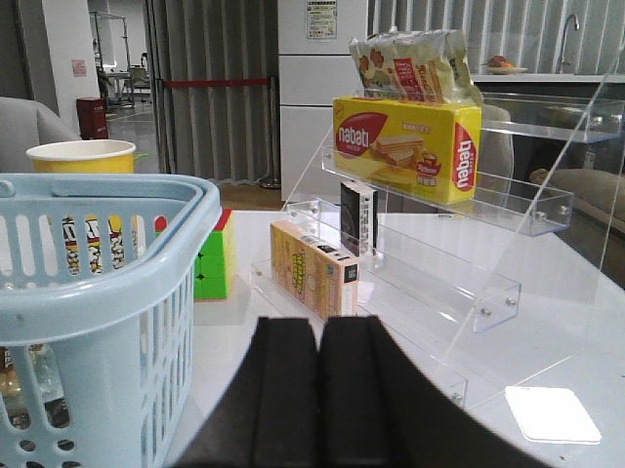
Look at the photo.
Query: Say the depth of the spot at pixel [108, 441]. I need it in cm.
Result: 25.3 centimetres.
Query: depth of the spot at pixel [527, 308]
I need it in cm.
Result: 55.1 centimetres.
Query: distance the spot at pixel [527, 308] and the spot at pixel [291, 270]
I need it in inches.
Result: 10.8 inches.
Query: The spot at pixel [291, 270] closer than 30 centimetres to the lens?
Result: No.
